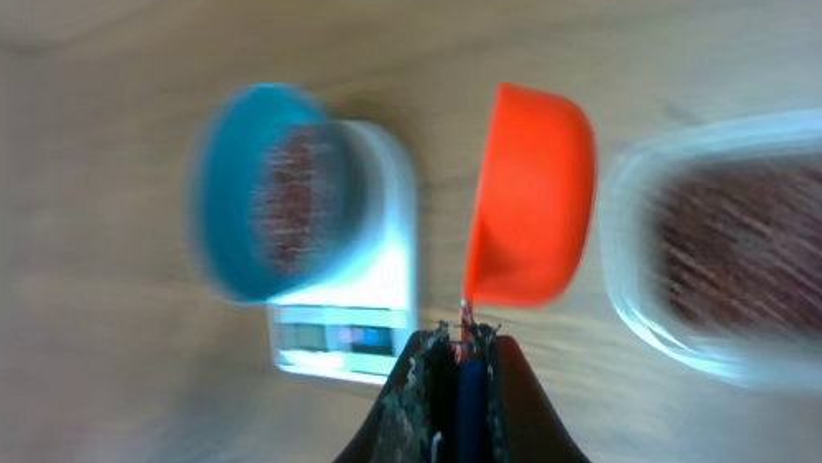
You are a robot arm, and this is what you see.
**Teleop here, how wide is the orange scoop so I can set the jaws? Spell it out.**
twenty-eight millimetres

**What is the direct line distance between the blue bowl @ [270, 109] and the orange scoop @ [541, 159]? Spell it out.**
three hundred sixty-eight millimetres

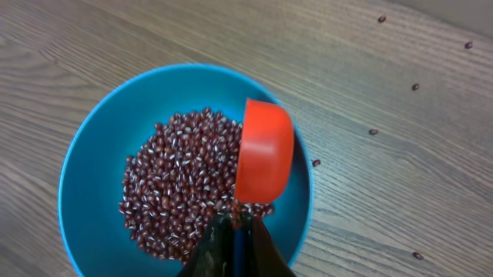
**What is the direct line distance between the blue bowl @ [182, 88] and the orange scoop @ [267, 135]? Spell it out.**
ninety-nine millimetres

